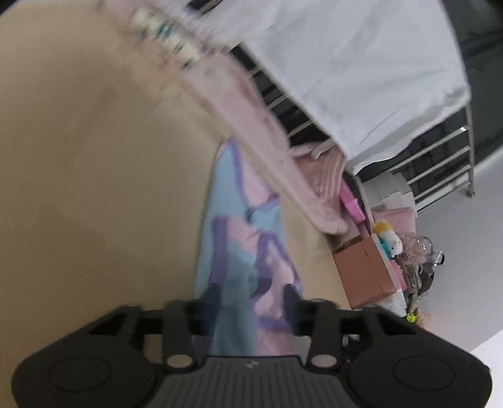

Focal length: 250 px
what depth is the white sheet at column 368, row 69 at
64.0 centimeters

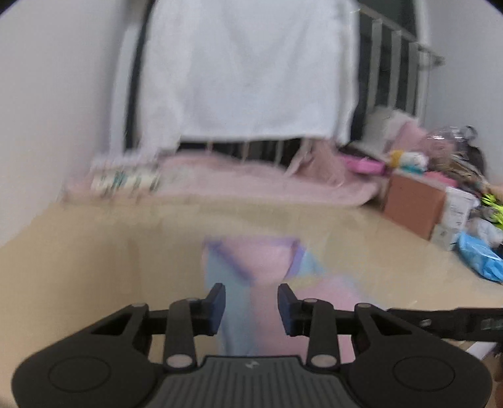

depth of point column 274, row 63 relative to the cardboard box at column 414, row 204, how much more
22.4 centimeters

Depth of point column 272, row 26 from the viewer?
71.5 centimeters

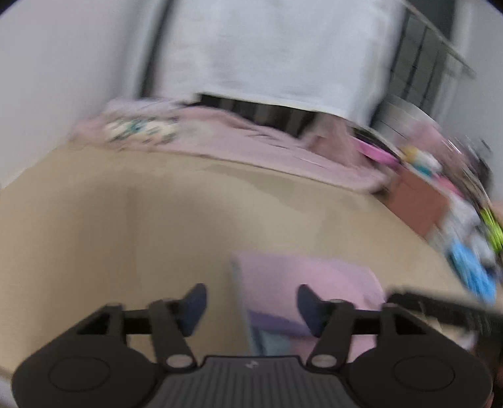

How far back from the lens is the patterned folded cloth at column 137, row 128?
46.7 centimeters

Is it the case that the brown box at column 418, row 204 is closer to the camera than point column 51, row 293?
nope

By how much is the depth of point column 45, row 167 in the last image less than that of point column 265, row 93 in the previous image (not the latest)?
48.2 centimeters

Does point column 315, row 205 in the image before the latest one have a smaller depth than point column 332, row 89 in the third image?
yep

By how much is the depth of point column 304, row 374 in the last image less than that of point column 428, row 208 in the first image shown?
111.2 centimeters

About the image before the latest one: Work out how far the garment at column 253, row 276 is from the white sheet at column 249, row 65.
74.2 centimeters

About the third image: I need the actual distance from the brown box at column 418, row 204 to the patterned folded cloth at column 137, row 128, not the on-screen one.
71.1 centimeters

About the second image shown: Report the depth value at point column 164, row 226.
39.5 centimeters

